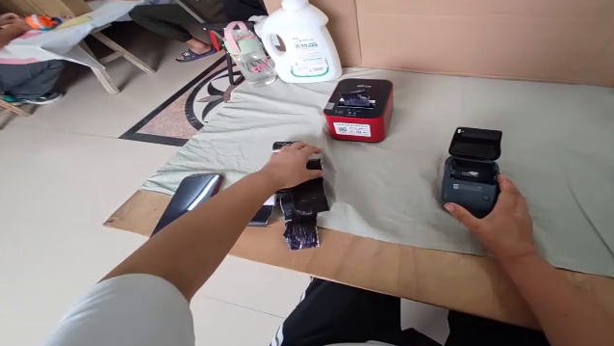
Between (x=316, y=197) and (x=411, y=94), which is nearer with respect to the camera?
(x=316, y=197)

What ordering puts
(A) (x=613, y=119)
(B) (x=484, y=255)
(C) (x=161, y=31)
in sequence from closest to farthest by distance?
(B) (x=484, y=255)
(A) (x=613, y=119)
(C) (x=161, y=31)

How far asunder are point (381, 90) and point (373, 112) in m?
0.075

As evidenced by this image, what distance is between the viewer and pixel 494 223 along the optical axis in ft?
1.337

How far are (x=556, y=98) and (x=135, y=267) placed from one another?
2.750 feet

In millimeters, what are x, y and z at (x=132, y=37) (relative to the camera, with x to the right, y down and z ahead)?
(-1088, -1110, 1856)

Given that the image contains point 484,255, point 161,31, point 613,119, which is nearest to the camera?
point 484,255

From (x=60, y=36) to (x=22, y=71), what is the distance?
455 millimetres

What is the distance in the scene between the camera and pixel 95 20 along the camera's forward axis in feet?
5.153

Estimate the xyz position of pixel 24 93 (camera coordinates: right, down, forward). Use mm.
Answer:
(-1737, -673, 2037)

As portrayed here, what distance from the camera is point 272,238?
527 millimetres

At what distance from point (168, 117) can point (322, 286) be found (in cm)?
149.7

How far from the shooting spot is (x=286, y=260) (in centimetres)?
51.0

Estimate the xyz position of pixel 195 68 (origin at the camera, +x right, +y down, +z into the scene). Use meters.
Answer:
(-0.762, -0.936, 2.036)

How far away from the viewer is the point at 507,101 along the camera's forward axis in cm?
61.5

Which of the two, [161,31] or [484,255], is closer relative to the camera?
[484,255]

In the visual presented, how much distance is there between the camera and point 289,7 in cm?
58.2

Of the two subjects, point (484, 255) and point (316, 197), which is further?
point (316, 197)

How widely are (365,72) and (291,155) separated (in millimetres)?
440

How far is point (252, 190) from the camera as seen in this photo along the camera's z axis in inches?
17.33

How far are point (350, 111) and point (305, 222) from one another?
270 mm

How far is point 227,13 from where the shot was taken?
1.231 m

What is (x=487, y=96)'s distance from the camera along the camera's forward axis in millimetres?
638
